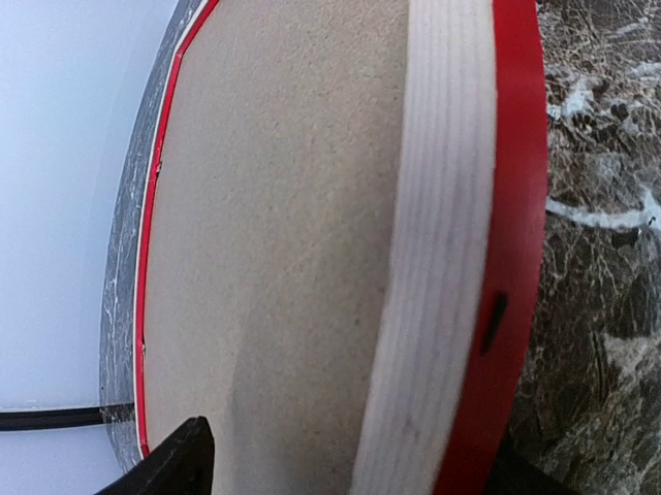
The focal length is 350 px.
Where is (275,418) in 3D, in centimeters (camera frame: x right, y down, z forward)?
(-1.8, 6.6, 12.7)

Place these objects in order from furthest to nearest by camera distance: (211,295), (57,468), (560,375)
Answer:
(57,468), (211,295), (560,375)

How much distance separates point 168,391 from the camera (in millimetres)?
238

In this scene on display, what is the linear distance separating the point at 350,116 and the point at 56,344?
689 millimetres

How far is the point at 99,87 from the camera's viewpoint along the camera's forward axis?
16.58 inches

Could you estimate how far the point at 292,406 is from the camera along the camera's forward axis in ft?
0.392

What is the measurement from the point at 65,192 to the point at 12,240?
12.3cm

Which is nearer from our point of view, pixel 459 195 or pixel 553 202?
pixel 459 195

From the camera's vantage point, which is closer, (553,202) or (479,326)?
(479,326)

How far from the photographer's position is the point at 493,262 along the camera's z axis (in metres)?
0.059

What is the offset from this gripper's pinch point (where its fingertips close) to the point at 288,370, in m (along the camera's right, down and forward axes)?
(-0.014, -0.010, 0.031)

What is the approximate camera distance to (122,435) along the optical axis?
0.447 meters

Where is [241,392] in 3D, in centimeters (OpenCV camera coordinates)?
(-3.7, 6.5, 15.0)

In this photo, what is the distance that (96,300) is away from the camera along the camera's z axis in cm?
54.8

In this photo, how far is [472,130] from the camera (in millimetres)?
63

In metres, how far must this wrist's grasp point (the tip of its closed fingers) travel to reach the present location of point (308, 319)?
0.040

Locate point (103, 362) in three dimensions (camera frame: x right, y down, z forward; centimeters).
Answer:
(-38.3, 20.0, 52.0)

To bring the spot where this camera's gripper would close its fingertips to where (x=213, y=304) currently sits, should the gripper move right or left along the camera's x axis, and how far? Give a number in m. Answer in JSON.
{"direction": "left", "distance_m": 0.060}

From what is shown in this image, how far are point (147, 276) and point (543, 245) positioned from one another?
0.322 m

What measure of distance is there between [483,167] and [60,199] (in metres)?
0.590

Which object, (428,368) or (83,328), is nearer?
(428,368)

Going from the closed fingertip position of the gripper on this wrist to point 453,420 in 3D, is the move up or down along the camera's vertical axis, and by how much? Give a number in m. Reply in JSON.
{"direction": "up", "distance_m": 0.021}

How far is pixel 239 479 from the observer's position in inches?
5.79

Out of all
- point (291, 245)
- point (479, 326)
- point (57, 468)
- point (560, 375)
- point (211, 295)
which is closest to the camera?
point (479, 326)

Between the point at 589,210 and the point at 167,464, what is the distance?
0.429 ft

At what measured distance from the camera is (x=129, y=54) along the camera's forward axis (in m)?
0.426
